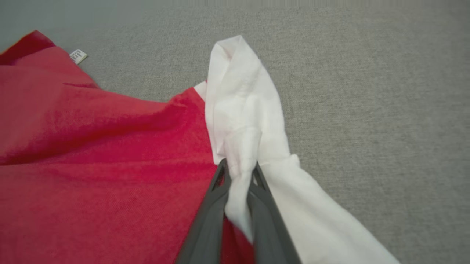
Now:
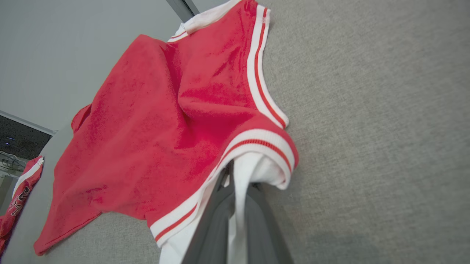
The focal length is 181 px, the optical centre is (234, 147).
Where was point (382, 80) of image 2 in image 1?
[433, 177]
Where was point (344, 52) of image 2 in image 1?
[390, 115]
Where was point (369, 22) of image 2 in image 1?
[421, 87]
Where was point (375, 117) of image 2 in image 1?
[420, 229]
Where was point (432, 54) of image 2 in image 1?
out of view
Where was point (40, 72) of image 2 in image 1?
out of view
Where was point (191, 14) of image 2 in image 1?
out of view
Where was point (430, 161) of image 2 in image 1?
out of view
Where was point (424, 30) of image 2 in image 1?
out of view
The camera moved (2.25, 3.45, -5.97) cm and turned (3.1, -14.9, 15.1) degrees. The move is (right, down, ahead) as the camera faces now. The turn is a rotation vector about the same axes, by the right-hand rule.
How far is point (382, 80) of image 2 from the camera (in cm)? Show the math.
Match in image 1: (433, 177)
Lens distortion: too large to triangulate
Estimated depth ≈ 11.9 cm
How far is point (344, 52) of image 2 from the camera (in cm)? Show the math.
Match in image 1: (390, 115)
Lens distortion: small
Corrected for the turn = (390, 115) rotated by (-3.1, 14.9, -15.1) degrees = (475, 58)
Parallax in x = 475 − 344 = 131 px
Pixels from centre = 475 − 234 = 241 px
Depth = (focal length × move right − pixels from centre × move ahead) ÷ parallax = (181 × 2.25 − 241 × (-5.97)) ÷ 131 = (407.25 − (-1438.77)) ÷ 131 = 1846.02 ÷ 131 = 14.1 cm
